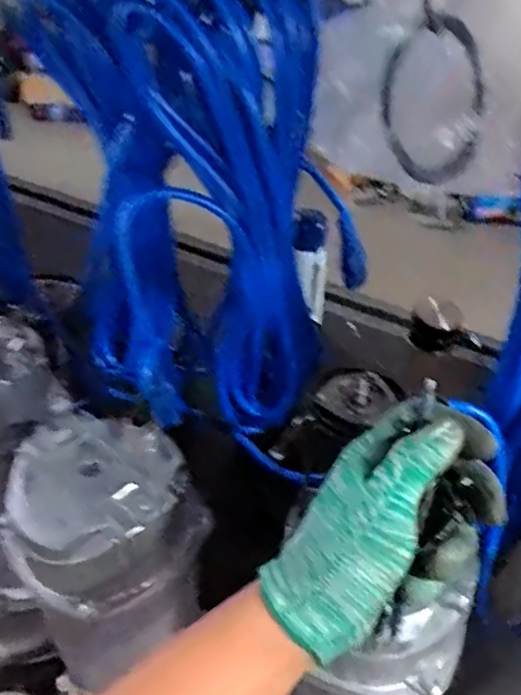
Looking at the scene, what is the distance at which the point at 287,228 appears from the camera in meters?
0.482

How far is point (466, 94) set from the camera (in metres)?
0.334

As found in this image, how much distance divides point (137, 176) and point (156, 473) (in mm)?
233

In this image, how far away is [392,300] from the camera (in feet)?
3.914

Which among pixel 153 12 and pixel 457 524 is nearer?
pixel 457 524

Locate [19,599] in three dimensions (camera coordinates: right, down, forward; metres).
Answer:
(-0.255, 0.268, 0.669)

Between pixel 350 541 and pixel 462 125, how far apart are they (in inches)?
9.16

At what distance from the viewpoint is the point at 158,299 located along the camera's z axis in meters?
0.562

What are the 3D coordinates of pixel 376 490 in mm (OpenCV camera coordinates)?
(58, 71, 305)

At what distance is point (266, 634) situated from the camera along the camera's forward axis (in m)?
0.301

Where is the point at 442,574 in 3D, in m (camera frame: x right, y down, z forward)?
(0.094, 0.117, 0.313)

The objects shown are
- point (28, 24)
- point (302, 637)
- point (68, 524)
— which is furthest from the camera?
point (28, 24)

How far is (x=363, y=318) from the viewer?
1.224 m

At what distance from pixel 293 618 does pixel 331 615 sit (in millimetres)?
19

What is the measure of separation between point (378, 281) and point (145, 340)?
0.684 m

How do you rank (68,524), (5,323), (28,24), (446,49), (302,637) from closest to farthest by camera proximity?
(302,637) → (446,49) → (68,524) → (28,24) → (5,323)

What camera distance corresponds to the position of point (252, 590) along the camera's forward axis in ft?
1.040

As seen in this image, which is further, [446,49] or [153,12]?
[153,12]

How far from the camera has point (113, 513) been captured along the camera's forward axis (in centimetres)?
40.7

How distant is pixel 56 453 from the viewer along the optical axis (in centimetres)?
44.3

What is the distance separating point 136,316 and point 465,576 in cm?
34.8

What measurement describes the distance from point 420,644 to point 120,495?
0.691 feet
